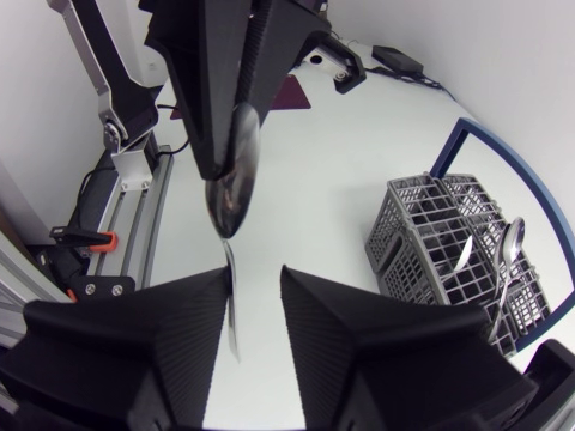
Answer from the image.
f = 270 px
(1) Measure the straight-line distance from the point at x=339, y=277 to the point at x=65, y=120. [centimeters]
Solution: 161.4cm
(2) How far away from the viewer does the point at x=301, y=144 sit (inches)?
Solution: 20.8in
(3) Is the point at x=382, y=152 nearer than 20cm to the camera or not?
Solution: No
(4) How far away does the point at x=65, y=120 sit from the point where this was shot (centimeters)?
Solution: 107.9cm
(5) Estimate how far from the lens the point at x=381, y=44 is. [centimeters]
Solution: 115.2cm
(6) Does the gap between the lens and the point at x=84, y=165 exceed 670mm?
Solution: Yes
